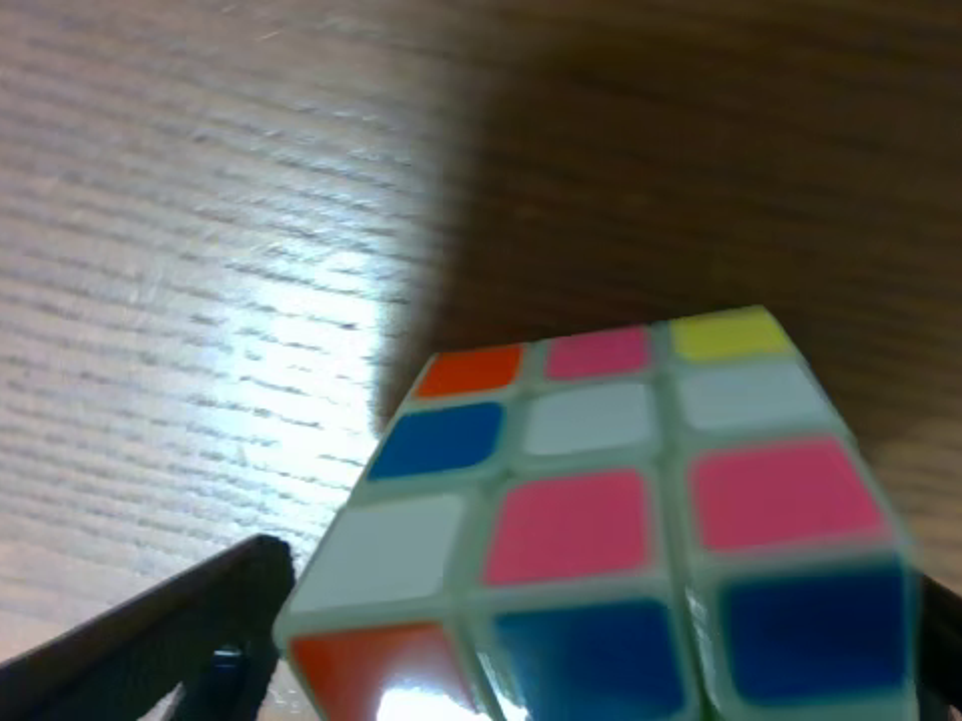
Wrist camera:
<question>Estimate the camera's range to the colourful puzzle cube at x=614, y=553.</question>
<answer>5.9 cm.</answer>
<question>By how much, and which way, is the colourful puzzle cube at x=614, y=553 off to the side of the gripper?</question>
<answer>0.5 cm to the right.</answer>
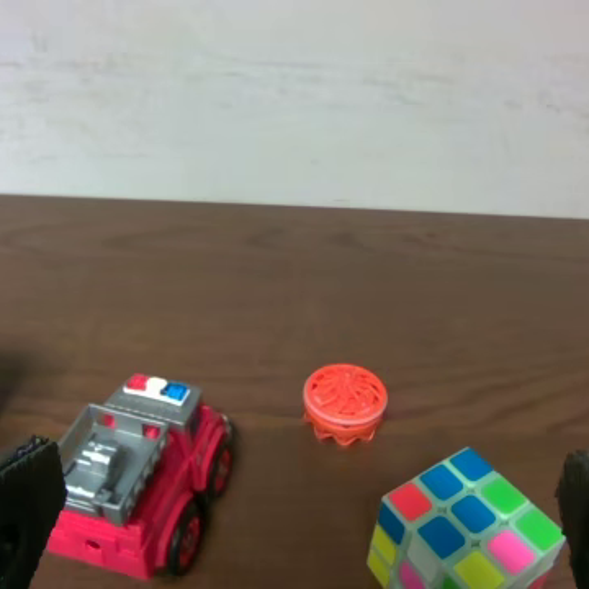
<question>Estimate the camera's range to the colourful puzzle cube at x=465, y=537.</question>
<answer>21.5 cm.</answer>
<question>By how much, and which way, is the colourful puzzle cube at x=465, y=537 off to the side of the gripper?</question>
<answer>6.5 cm to the right.</answer>
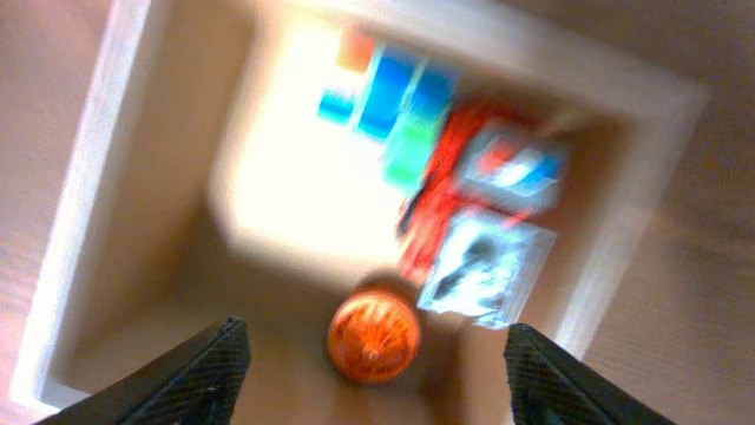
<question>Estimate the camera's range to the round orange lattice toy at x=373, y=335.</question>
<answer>21.0 cm.</answer>
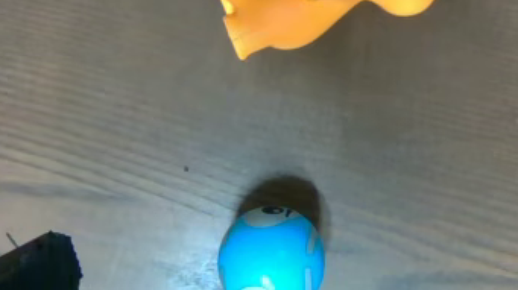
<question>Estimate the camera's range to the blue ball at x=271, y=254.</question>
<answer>25.2 cm.</answer>
